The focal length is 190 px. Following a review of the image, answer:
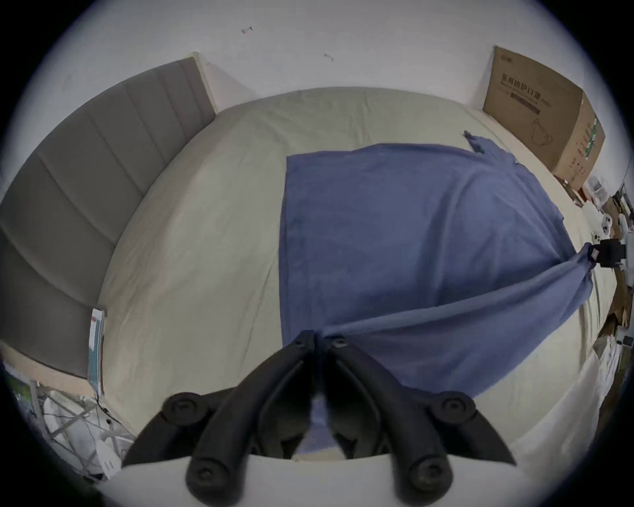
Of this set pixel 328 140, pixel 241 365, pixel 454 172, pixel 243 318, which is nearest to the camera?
pixel 241 365

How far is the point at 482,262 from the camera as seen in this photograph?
0.171 m

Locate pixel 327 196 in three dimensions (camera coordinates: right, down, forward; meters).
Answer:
(0.014, -0.079, 0.245)

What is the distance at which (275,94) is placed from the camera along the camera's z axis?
0.670 metres

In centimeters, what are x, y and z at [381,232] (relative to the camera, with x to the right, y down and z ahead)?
(7.4, -2.6, 20.8)

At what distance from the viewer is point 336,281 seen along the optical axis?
18.3cm

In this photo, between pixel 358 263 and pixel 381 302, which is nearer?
pixel 381 302

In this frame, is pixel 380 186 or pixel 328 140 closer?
pixel 380 186

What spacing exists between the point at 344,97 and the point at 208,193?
23.08 inches

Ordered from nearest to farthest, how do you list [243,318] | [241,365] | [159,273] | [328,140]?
[241,365] → [243,318] → [159,273] → [328,140]

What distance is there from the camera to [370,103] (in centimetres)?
46.4

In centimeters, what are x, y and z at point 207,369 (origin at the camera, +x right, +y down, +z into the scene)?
(-11.1, 11.7, 14.6)

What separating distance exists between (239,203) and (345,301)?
20.7 cm

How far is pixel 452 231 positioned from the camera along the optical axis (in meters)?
0.198

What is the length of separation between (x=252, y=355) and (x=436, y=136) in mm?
536

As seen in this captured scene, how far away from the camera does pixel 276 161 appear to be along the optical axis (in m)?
0.306

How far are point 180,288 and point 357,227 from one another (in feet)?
0.773

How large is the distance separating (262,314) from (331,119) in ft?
1.529

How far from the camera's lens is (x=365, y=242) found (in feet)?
0.666

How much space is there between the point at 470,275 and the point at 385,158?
0.230m

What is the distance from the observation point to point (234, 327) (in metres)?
0.168

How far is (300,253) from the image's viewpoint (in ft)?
0.669

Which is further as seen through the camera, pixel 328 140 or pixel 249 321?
pixel 328 140
